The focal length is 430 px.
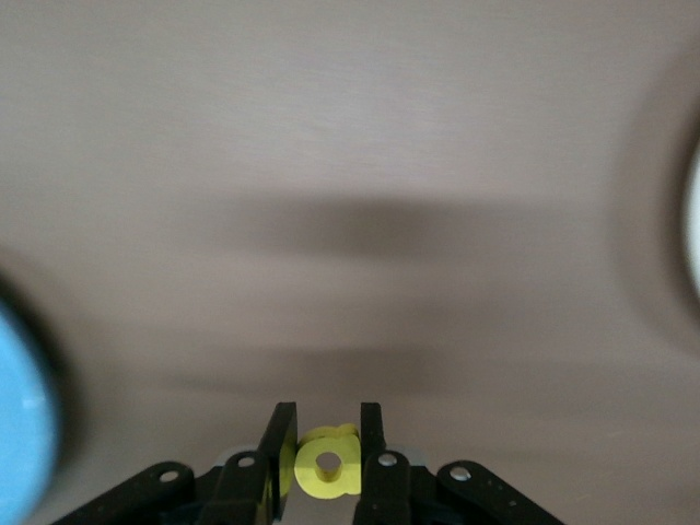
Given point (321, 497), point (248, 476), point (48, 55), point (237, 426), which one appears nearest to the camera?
point (248, 476)

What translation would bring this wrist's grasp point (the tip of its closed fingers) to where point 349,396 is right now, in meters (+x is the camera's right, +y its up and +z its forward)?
(0.008, -0.013, 0.081)

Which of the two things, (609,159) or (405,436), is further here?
(405,436)

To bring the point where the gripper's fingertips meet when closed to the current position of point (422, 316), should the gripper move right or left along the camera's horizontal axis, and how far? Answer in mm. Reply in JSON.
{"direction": "right", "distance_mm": 48}

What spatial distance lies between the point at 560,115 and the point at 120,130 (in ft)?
0.73

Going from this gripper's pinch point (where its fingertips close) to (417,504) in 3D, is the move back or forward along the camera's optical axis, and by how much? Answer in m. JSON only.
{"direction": "back", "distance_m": 0.059}

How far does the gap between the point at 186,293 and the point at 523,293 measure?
18.4cm

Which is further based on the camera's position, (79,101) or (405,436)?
(405,436)

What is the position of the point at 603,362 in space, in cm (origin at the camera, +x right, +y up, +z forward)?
(14.0, -5.3, 23.6)

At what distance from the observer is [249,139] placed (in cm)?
21.4

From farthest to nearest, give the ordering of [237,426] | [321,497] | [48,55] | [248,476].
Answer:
[237,426], [48,55], [321,497], [248,476]

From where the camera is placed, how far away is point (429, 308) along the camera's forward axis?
0.761 ft

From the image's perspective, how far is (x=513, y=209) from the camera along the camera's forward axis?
21.9 centimetres

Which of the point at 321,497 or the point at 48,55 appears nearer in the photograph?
the point at 321,497

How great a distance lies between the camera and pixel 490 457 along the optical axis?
252 millimetres

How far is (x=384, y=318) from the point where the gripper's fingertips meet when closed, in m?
0.08

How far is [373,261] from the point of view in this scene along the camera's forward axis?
0.745 feet

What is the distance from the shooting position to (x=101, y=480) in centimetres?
26.2

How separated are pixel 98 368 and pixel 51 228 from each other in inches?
3.27

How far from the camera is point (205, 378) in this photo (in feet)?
0.80

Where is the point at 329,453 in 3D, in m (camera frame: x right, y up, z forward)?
(-0.009, -0.071, 0.160)

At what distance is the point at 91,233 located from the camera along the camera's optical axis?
0.747 feet

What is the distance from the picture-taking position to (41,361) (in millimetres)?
229

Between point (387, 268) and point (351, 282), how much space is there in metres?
0.02

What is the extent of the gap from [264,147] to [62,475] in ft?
0.78

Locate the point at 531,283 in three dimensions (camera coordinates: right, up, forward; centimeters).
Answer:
(9.5, -0.9, 22.7)

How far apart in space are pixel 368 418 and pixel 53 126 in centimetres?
21.4
